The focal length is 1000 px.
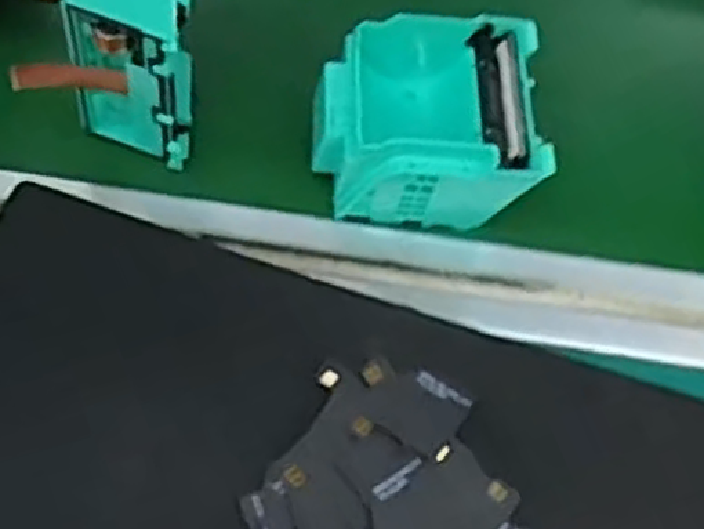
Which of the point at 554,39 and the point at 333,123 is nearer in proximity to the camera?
the point at 333,123

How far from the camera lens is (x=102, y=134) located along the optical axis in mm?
380

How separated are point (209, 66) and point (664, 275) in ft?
0.64

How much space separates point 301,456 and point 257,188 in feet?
0.37

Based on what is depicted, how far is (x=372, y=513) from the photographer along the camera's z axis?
304mm

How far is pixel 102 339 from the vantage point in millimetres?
330

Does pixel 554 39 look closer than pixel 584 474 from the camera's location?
No

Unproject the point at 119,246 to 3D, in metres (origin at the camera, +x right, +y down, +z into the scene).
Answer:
(-0.082, -0.006, 0.348)

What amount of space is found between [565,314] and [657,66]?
0.14m

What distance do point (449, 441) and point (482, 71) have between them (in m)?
0.15

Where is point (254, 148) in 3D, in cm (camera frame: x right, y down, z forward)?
(-3.8, -4.5, 39.0)

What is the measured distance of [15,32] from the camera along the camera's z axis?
40.1cm

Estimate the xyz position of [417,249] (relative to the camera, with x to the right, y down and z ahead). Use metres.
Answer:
(0.024, -0.006, 0.371)

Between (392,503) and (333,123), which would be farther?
(333,123)

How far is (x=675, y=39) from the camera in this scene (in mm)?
454

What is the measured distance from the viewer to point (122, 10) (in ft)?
1.07

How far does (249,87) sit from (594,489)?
203mm

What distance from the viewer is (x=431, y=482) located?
0.31 meters

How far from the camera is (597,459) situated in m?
0.33

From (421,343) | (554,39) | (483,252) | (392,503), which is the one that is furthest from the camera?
(554,39)

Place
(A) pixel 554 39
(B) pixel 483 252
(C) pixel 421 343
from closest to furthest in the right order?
(C) pixel 421 343 → (B) pixel 483 252 → (A) pixel 554 39

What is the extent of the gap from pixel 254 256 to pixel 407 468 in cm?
9.2

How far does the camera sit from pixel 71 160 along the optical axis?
14.65 inches
